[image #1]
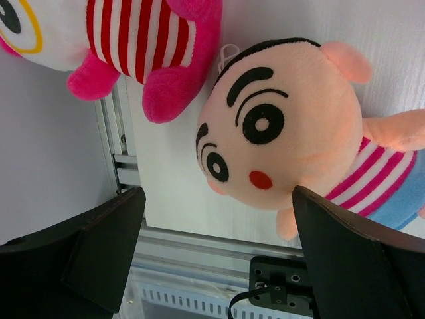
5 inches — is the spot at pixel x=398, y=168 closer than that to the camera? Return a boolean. False
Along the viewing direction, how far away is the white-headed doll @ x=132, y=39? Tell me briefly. It's 6.8 inches away.
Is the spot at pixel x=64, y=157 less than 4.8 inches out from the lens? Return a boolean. False
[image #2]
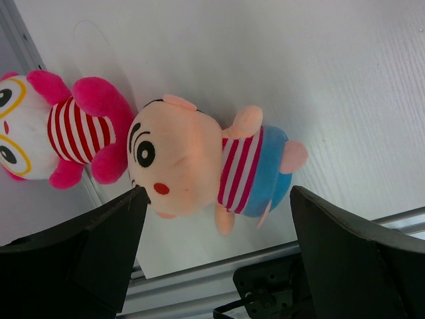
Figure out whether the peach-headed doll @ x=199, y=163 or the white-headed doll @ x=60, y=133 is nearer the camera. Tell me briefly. Closer: the peach-headed doll
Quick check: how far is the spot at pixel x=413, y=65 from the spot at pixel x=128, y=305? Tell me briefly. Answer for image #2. Around 18.4 inches, point to point.
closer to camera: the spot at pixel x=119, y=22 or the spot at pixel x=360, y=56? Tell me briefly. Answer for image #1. That's the spot at pixel x=360, y=56.
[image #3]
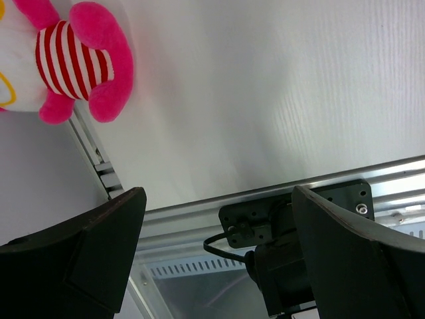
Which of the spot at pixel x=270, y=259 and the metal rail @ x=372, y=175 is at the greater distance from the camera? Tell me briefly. The metal rail @ x=372, y=175.
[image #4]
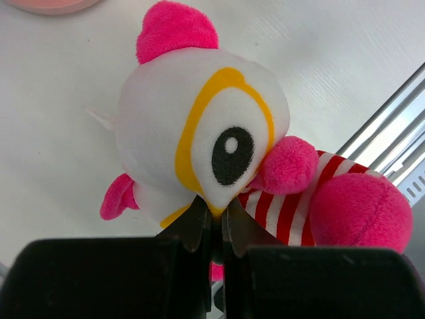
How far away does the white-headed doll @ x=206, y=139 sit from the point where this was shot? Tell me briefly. Estimated at 3.8 inches.
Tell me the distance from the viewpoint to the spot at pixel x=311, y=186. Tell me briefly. Roughly 4.8 inches from the viewpoint.
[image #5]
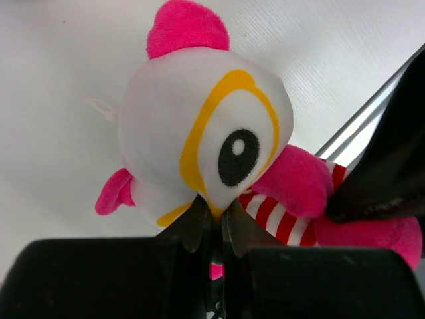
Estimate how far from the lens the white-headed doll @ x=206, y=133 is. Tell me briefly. It's 3.9 inches away.
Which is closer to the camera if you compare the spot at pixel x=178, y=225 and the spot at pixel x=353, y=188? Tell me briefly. It's the spot at pixel x=178, y=225.
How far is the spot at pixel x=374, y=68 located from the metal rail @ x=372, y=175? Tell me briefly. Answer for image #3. I get 5.1 inches.
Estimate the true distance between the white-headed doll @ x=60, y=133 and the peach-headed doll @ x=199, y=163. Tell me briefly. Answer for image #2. Somewhere around 6.5 inches.
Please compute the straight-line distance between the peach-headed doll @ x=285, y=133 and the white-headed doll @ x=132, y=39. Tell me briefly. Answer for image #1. About 4.7 inches apart.
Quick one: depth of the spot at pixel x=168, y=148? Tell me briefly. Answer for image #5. I'd say 4.1 inches.
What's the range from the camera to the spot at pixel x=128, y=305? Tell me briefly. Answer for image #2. Roughly 15.3 inches from the viewpoint.
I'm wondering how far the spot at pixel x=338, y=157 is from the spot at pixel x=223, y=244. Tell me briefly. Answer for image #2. The distance is about 6.8 inches.
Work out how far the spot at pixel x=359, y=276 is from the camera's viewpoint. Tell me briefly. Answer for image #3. It's 3.0 inches away.
